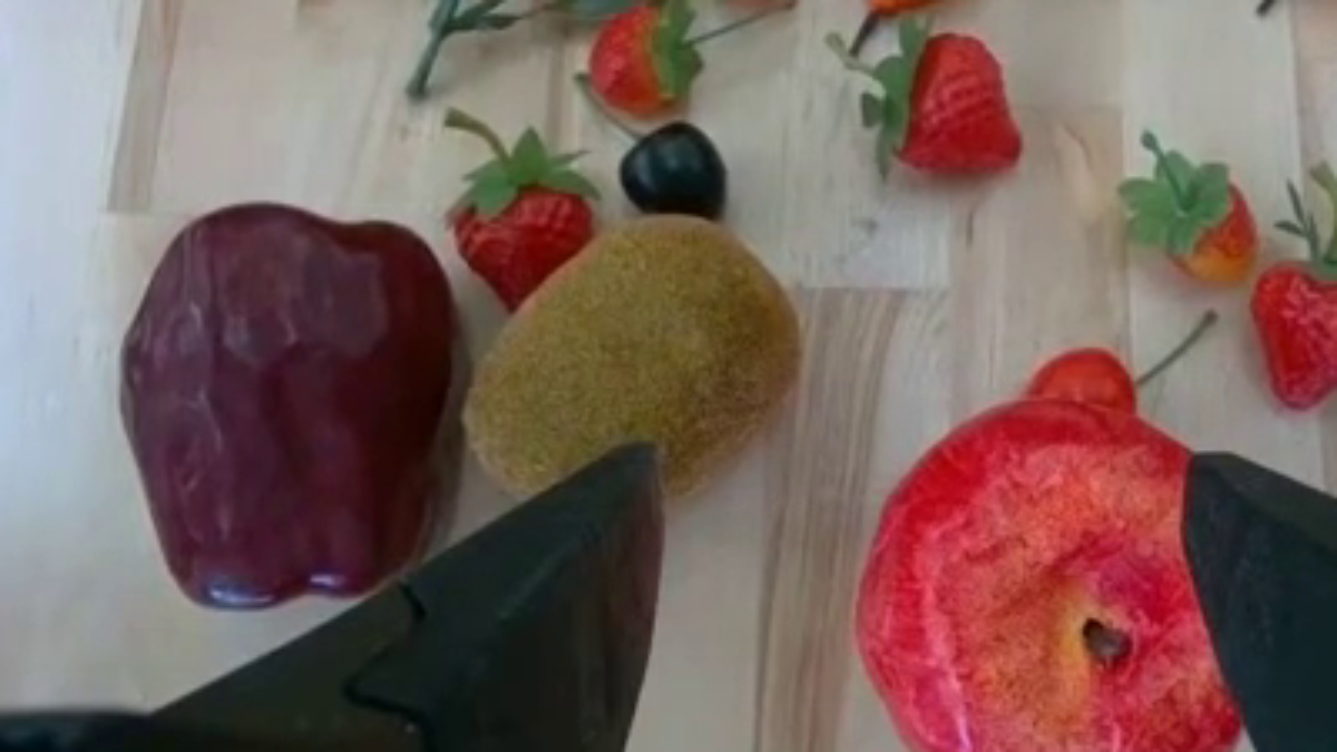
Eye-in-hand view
1. Suppose the brown kiwi and the large magenta-red fruit at [1031, 623] swapped positions. From the camera's view, which side of the brown kiwi would the large magenta-red fruit at [1031, 623] sit on, right or left?
left
2. Panning a tight window horizontally from the brown kiwi toward the large magenta-red fruit at [1031, 623]: is that a pan to the right or left?
right
3. Should a rope on the dark maroon apple be pulled rightwards to centre it in the frame?
yes
4. Swinging the camera to the right, is the dark maroon apple lost from view later or earlier than the middle of the current shot?
earlier
